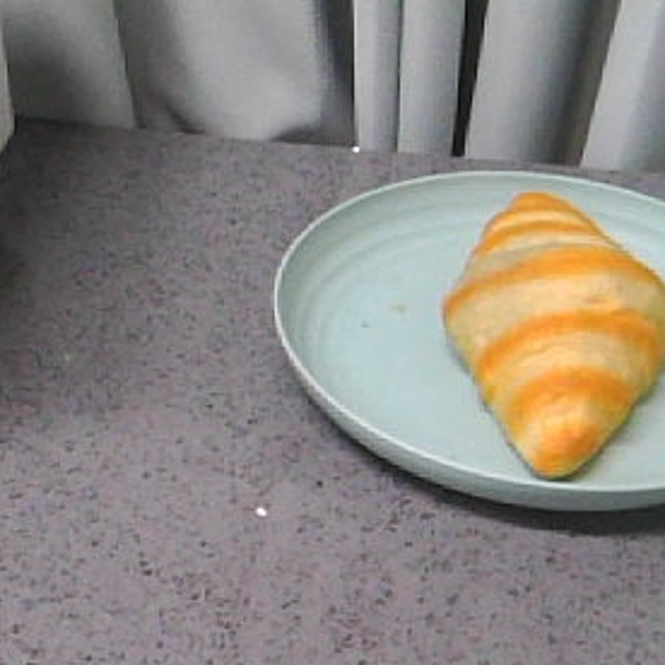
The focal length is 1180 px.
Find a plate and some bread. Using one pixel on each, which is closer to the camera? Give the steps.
Plate: pixel (365, 273), depth: about 49.7 cm
Bread: pixel (565, 326), depth: about 41.0 cm
Depths: 41.0 < 49.7
Closer: bread
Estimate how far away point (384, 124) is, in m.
0.592
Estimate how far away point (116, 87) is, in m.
0.602
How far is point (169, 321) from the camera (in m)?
0.482
